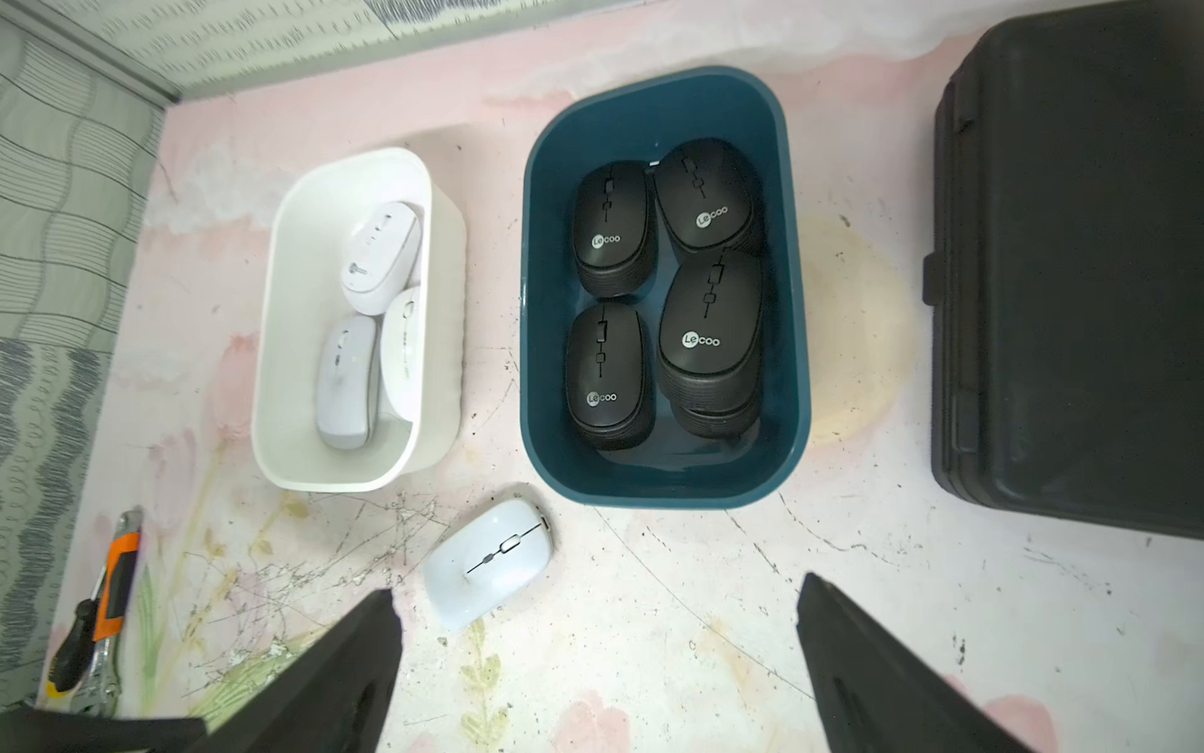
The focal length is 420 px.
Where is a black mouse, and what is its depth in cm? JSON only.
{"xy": [608, 374], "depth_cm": 28.2}
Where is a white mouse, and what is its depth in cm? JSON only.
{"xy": [491, 558], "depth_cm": 29.9}
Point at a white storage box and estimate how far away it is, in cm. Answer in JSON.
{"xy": [348, 186], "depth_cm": 36.3}
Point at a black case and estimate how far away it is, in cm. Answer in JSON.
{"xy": [1063, 268], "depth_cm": 18.9}
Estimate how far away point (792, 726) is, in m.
0.251
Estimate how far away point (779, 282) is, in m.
0.252
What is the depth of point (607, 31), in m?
0.361
